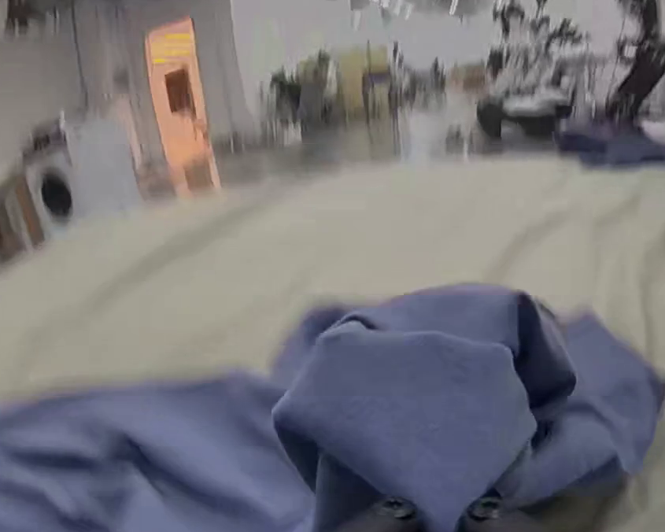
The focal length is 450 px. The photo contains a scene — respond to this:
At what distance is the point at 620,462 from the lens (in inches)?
6.57

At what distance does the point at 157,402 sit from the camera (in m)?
0.345

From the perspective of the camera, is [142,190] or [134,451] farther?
[142,190]

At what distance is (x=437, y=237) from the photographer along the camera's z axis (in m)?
0.588

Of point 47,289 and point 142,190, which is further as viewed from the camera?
point 142,190

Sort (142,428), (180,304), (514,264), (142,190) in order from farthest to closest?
(142,190) > (180,304) > (514,264) > (142,428)

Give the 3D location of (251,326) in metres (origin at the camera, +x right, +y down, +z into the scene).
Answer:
(-0.084, 0.060, 0.455)

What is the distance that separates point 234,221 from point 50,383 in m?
0.553

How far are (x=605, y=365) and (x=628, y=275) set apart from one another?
0.676 ft

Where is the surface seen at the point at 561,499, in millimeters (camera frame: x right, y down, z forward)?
(112, 120, 185)

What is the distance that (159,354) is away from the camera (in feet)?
1.447

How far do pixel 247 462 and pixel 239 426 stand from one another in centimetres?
3.2

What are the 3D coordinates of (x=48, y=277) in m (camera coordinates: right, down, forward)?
(-0.666, 0.015, 0.929)

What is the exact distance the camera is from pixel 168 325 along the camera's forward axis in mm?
506

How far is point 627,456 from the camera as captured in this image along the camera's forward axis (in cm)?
17.4

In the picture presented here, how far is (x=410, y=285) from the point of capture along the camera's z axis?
460 millimetres

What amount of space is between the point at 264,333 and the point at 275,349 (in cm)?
3.9

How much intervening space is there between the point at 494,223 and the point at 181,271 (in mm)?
476

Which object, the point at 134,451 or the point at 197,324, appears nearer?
the point at 134,451

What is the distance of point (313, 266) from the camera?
22.85 inches

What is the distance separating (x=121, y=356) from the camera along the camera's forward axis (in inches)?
17.97

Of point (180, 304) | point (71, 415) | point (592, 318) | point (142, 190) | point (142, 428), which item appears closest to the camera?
point (592, 318)

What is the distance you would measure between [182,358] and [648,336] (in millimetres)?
417
